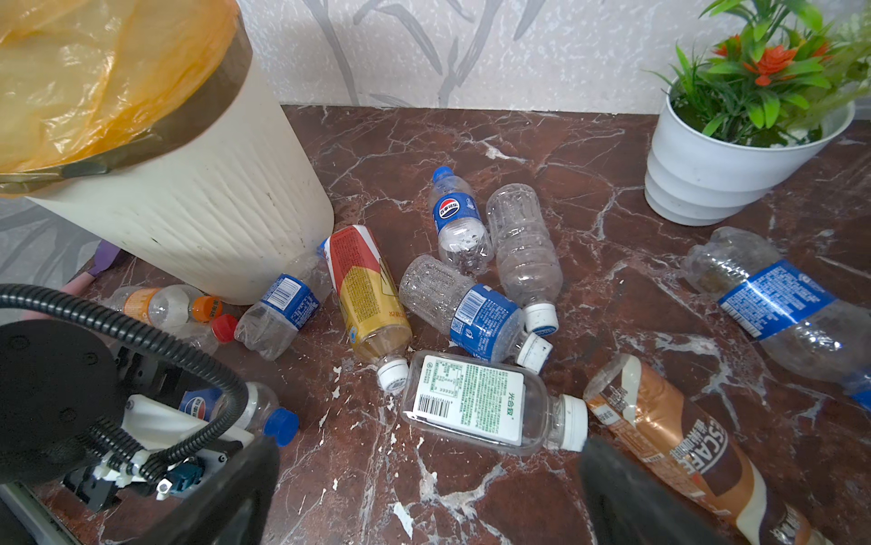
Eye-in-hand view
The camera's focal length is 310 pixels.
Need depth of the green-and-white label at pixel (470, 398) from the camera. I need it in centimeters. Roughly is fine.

From where the picture was taken, the green-and-white label at pixel (470, 398) is about 27 centimeters away.

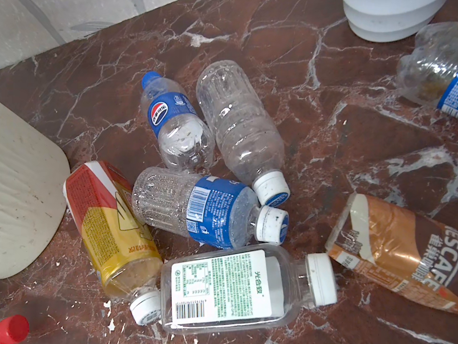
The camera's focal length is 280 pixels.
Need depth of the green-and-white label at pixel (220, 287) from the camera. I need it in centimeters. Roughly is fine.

From where the picture was taken, the green-and-white label at pixel (220, 287) is about 26 centimeters away.

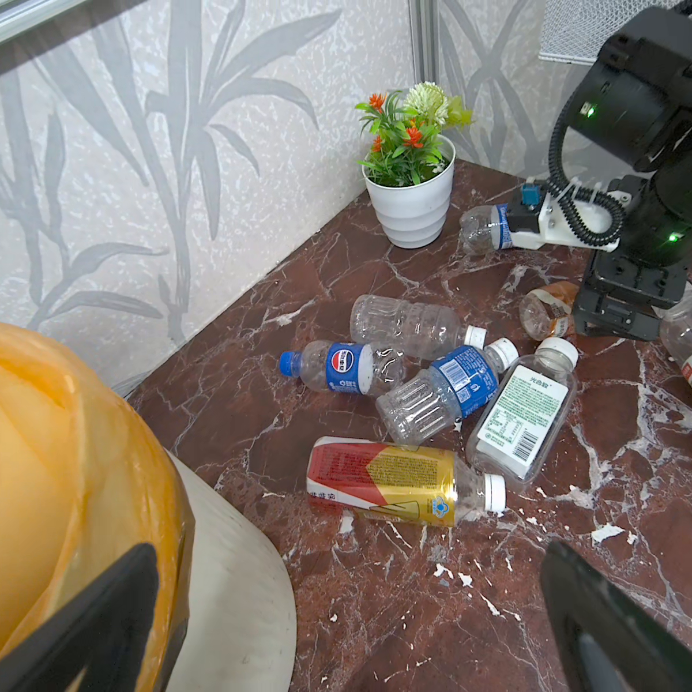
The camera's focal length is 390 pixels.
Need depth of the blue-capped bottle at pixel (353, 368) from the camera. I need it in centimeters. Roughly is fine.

From where the picture was taken, the blue-capped bottle at pixel (353, 368) is about 45 centimeters away.

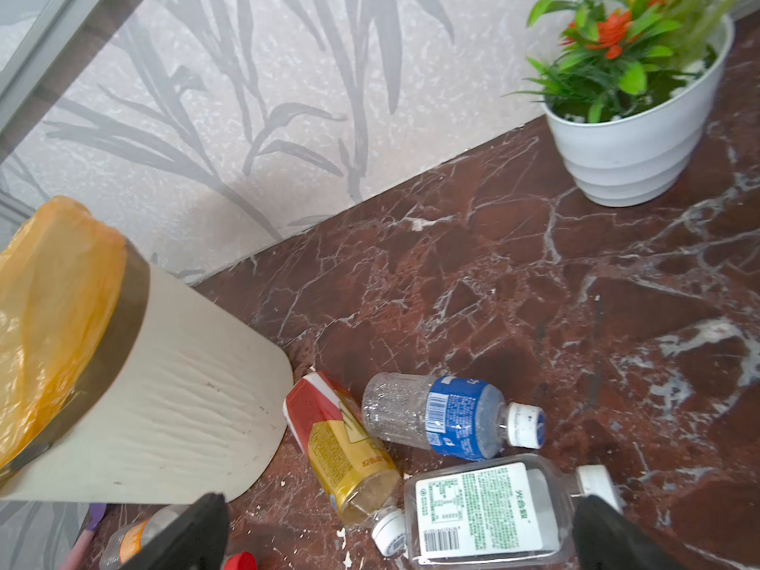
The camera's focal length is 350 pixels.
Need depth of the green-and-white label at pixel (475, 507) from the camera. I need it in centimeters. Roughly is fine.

From where the picture was taken, the green-and-white label at pixel (475, 507) is about 27 centimeters away.

